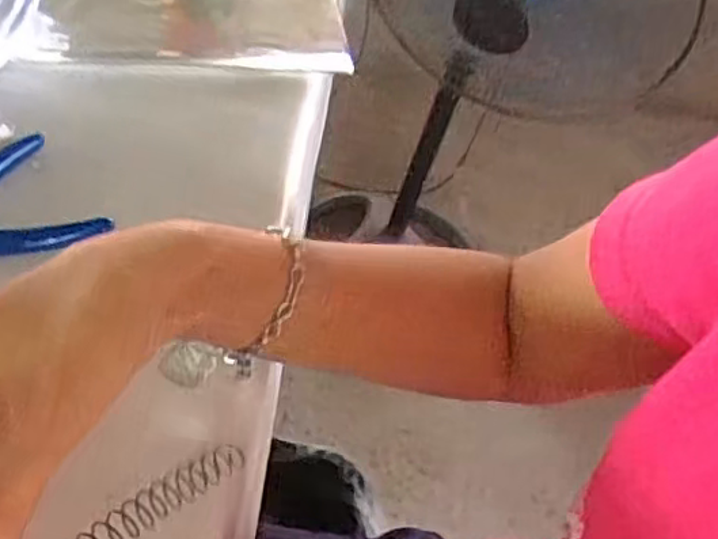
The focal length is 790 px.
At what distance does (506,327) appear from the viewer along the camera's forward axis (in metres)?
0.364

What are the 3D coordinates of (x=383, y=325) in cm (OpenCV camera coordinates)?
(0.9, 2.4, 33.4)

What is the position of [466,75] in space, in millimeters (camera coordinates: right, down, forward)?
(132, -251, 1076)

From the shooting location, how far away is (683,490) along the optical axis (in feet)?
0.844

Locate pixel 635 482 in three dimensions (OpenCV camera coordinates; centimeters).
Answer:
(8.9, 7.1, 27.6)

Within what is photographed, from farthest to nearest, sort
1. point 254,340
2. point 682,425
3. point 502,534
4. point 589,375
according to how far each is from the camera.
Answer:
1. point 502,534
2. point 589,375
3. point 254,340
4. point 682,425

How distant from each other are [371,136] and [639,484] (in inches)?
49.35

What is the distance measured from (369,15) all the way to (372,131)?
0.306m

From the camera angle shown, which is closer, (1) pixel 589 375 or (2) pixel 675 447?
(2) pixel 675 447

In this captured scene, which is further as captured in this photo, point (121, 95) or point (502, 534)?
point (502, 534)

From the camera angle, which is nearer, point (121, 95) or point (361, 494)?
point (121, 95)

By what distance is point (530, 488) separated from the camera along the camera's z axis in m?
1.232

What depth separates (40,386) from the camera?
0.207m

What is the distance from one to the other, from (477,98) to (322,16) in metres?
0.543

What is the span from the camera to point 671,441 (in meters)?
0.265

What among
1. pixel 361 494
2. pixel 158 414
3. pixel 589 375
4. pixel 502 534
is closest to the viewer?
pixel 158 414

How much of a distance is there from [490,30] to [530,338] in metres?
0.688

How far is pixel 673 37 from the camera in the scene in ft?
4.021

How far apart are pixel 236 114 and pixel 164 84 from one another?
0.165ft

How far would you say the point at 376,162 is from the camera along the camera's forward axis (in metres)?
1.546

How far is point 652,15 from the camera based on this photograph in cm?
116.6

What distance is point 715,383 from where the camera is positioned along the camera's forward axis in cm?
25.7

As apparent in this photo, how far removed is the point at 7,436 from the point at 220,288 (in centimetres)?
9.3
